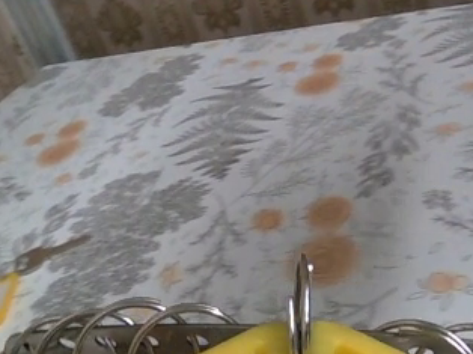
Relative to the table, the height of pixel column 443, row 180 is 0.0 cm.
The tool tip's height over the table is 14.5 cm.
